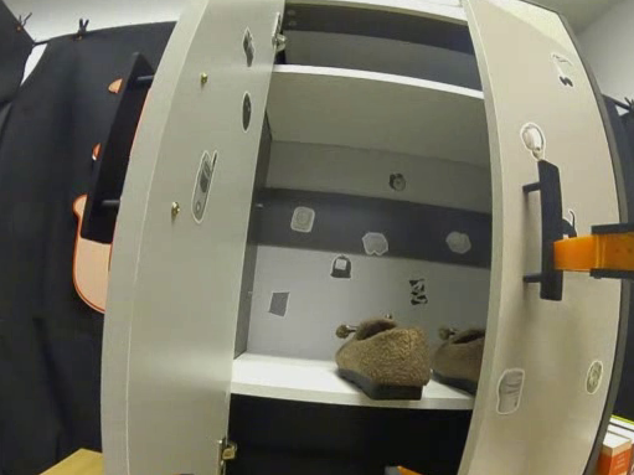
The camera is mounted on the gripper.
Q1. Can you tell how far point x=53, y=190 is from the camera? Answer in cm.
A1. 90.9 cm

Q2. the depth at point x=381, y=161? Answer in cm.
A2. 71.2 cm

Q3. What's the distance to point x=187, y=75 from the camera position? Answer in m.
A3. 0.188 m

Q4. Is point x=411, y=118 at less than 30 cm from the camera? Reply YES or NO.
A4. NO

